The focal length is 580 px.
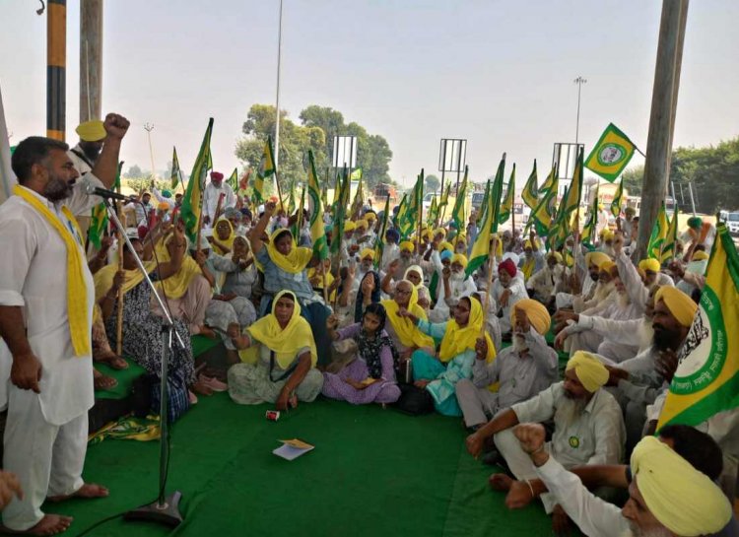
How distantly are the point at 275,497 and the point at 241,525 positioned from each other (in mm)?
293

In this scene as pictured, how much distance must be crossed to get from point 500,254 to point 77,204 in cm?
656

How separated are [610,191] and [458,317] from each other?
1264 inches

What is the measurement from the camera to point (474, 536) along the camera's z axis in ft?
9.42

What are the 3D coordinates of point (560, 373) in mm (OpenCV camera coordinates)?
(1727, 955, 5250)

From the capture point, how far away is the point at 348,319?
6.30 meters

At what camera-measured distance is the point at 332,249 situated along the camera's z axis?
21.6ft

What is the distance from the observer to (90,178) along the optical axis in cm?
273

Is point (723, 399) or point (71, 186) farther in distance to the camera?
point (71, 186)

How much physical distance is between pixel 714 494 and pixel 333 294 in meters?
5.39

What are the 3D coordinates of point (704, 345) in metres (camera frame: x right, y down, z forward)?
(1.30, 0.30, 2.25)

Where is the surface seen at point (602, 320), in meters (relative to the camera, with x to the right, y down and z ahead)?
(2.00, 0.45, 4.98)

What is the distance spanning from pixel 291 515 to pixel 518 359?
204 cm

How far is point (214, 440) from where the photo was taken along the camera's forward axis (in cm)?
379

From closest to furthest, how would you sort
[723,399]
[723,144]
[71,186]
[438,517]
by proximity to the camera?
[723,399] < [71,186] < [438,517] < [723,144]

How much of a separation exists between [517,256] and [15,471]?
25.1 ft

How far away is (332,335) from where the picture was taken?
5.14 meters

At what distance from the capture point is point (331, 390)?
15.1 feet

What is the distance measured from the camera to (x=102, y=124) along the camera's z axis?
113 inches

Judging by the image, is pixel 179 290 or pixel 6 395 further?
pixel 179 290

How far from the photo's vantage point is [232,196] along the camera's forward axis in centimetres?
1157

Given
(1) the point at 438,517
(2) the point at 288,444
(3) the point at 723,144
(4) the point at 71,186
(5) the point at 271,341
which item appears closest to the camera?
(4) the point at 71,186

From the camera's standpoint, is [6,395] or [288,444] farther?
[288,444]
